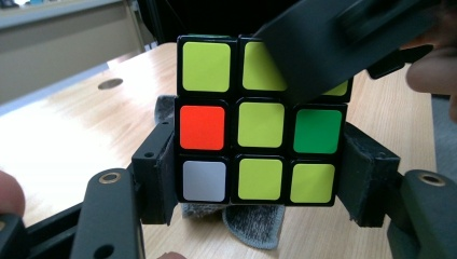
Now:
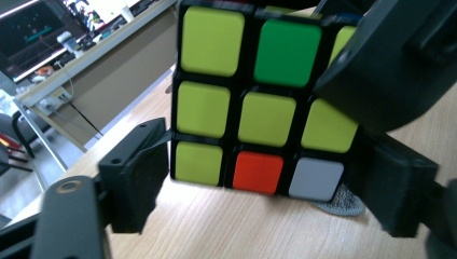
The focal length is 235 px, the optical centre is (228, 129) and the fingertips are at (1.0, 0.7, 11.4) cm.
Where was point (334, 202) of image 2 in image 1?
[253, 234]
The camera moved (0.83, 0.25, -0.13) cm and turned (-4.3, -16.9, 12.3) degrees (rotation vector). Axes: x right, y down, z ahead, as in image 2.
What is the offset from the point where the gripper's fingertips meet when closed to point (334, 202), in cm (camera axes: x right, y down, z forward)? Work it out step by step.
In image 1: (253, 234)
Lens distortion: small
With the camera's turn undone = (253, 234) rotated by (4.3, 16.9, -12.3) degrees = (347, 206)
Parallax in x = 347 - 334 = 13 px
Pixels from centre = 347 - 228 = 119 px
Depth = (focal length * move right - pixels from centre * move ahead) / parallax = (235 * 0.83 - 119 * (-0.13)) / 13 = (195.05 - (-15.47)) / 13 = 210.52 / 13 = 16.2 cm
Right of the camera = (x - centre x) * depth / focal length = (334 - 228) * 16.2 / 235 = 7.3 cm
Down from the camera = (y - centre y) * depth / focal length = (202 - 129) * 16.2 / 235 = 5.0 cm
Offset = (right, down, depth) - fingertips = (7.3, 5.0, 16.2) - (1.0, 0.7, 11.4) = (6.3, 4.3, 4.8) cm
Between the fingers? no
